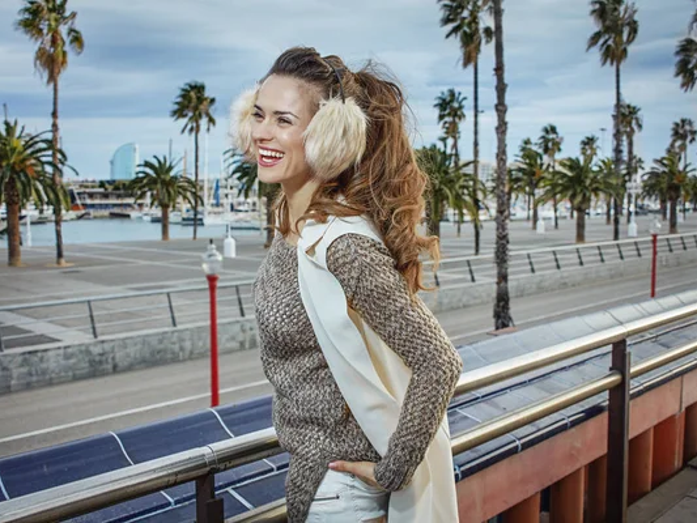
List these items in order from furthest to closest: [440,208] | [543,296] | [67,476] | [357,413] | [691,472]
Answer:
[440,208]
[543,296]
[691,472]
[67,476]
[357,413]

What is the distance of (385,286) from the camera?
153 centimetres

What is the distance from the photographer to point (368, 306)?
1545 mm

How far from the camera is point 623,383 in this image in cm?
316

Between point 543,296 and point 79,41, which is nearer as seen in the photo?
point 543,296

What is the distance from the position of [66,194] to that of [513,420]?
1317 inches

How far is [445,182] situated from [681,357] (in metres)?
25.5

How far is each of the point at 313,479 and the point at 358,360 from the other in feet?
1.09

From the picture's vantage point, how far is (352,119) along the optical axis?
65.7 inches

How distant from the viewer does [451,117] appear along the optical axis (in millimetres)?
61912

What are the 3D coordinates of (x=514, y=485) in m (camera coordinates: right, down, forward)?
(0.67, 0.90, 2.86)

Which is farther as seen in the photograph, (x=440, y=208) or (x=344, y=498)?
(x=440, y=208)

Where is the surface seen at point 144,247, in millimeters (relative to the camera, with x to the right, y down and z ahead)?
(-12376, -835, 43066)

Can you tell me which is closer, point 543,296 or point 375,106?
point 375,106

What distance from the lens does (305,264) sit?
1.59 m

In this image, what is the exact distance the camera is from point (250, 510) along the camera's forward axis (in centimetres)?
188

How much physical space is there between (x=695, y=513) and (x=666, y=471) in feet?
1.94

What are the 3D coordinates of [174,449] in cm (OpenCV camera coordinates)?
(-69, 75, 283)

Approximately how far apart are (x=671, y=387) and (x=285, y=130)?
3074mm

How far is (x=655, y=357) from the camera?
345 centimetres

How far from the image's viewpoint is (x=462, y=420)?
2706mm

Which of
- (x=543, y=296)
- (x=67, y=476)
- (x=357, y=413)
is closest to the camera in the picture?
(x=357, y=413)

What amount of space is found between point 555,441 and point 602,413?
397mm
